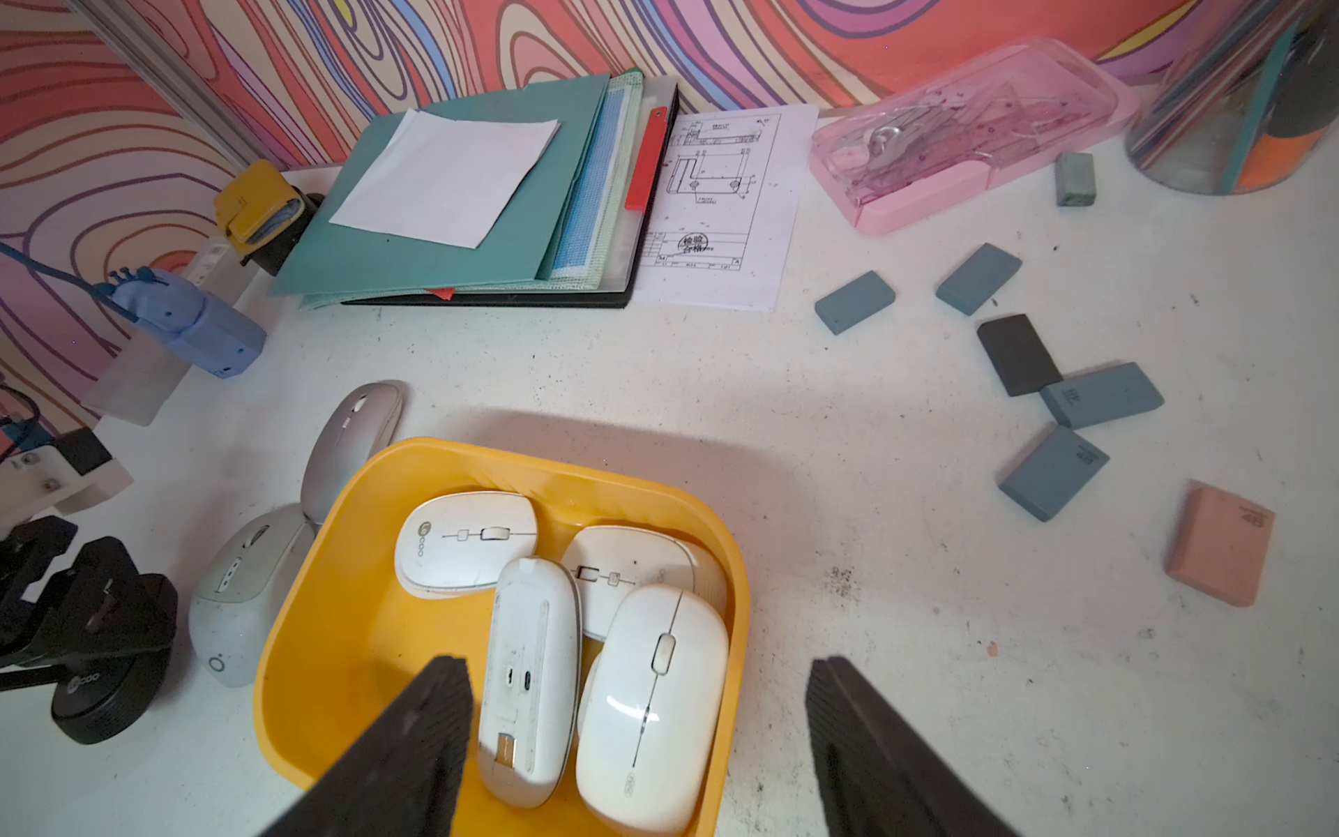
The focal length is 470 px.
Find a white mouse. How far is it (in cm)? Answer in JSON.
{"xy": [467, 533], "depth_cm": 29.1}
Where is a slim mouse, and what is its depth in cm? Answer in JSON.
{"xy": [356, 434], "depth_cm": 36.3}
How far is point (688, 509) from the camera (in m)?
0.23
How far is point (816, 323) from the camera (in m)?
0.34
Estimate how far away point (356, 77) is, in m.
0.53
